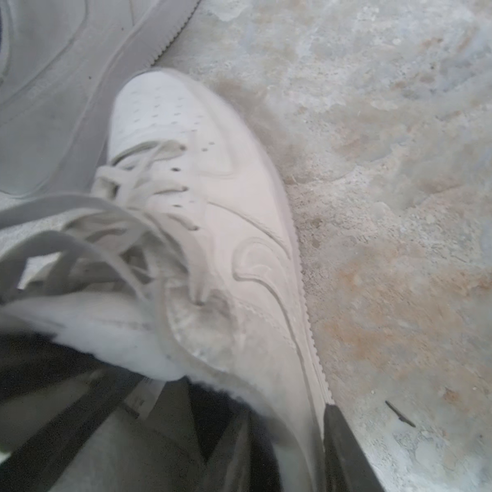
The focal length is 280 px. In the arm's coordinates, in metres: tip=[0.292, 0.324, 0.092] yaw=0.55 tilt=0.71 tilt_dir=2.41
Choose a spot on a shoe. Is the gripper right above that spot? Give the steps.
Shoe: at (18, 70)
Spot straight below the gripper: (317, 379)
Offset right in the picture ≈ -0.148 m
Offset up in the picture ≈ 0.153 m
Picture right, in the arm's axes = (cos(yaw), sin(yaw)) = (cos(0.55), sin(0.55)) = (0.853, 0.523)
Picture up, in the arm's axes = (-sin(yaw), cos(yaw)) = (-0.523, 0.853)
Move = offset right * picture right + offset up * picture up = -0.148 * (0.853, 0.523) + 0.153 * (-0.523, 0.853) = (-0.206, 0.053) m
New position = tip + move = (0.292, 0.324) + (-0.206, 0.053) = (0.086, 0.377) m
Length of the move = sqrt((-0.206)^2 + 0.053^2) = 0.213 m
Lined up (within 0.02 m)? 0.213 >= 0.02, so no
